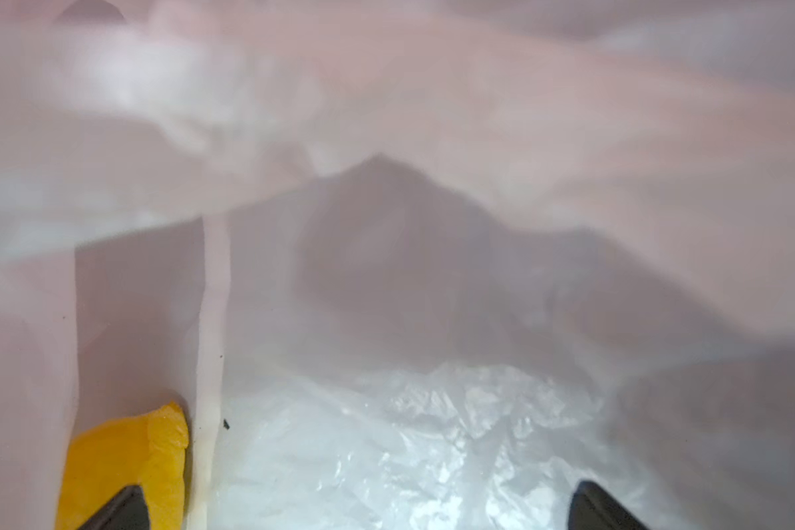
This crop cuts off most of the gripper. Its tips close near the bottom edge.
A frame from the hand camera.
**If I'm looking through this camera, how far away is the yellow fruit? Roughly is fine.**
0.17 meters

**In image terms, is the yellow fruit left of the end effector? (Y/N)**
Y

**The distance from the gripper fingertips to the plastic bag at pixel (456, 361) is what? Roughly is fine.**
0.05 meters

